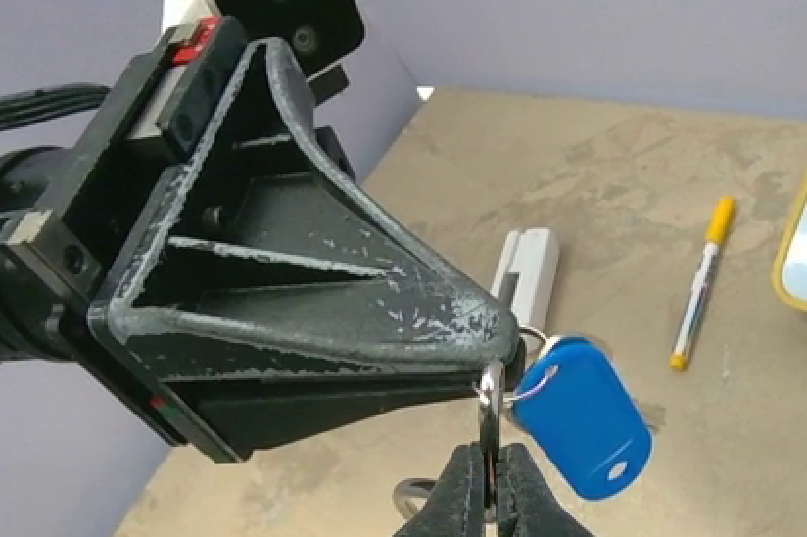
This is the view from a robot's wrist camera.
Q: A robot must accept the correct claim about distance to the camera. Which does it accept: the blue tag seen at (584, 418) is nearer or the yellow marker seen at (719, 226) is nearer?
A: The blue tag is nearer
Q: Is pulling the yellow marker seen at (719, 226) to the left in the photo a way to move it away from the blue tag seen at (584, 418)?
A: No
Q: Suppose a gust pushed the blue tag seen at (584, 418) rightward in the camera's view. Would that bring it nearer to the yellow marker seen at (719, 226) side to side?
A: Yes
